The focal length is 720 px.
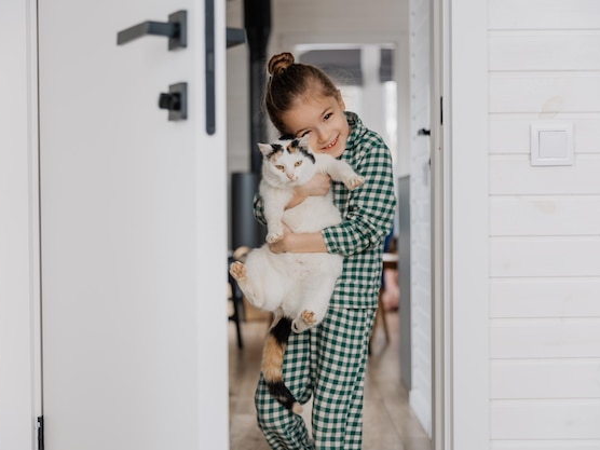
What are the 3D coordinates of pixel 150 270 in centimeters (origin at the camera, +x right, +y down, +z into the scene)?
(-31, 10, 151)

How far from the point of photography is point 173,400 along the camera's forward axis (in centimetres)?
148

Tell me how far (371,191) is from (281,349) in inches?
19.9

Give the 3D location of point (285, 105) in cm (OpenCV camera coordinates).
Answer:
(-4, -34, 204)

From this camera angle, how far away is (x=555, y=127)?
1886mm

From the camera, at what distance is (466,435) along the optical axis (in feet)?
6.23

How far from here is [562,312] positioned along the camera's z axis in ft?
6.29

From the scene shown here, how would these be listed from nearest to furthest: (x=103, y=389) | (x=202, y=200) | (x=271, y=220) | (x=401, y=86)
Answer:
(x=202, y=200) < (x=103, y=389) < (x=271, y=220) < (x=401, y=86)

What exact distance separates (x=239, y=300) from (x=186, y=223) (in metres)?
3.45

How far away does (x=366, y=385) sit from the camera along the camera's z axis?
3.80 metres

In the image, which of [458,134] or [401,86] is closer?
[458,134]

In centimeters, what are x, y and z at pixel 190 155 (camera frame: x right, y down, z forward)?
(-21, -13, 139)

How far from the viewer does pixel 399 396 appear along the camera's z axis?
11.7ft

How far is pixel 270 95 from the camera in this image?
6.80 ft

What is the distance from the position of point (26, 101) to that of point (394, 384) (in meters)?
2.59

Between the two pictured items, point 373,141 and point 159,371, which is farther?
point 373,141

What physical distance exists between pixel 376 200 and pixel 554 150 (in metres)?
0.48

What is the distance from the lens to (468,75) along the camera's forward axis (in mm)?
1865

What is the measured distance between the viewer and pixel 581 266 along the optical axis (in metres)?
1.91

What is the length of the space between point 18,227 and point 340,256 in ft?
2.78

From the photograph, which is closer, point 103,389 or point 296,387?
point 103,389

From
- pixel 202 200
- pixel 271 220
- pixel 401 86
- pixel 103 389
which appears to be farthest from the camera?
pixel 401 86

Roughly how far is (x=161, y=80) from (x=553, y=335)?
120 centimetres
